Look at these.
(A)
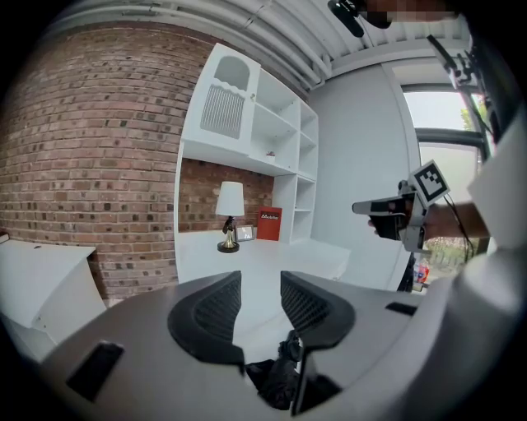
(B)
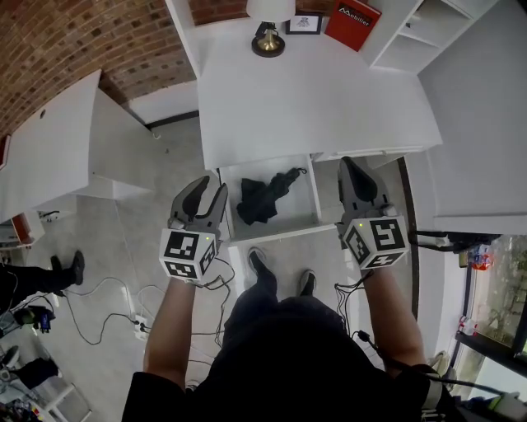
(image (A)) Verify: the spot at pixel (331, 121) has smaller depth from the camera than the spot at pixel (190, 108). No
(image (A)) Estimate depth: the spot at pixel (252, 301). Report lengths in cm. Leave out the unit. 33.1
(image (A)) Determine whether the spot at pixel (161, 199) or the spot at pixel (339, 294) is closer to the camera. spot at pixel (339, 294)
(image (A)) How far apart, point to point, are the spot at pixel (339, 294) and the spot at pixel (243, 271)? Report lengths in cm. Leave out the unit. 49.7
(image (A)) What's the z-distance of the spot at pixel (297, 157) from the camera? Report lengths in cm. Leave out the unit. 83.3
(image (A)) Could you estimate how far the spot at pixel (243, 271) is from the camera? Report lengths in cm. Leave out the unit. 49.2
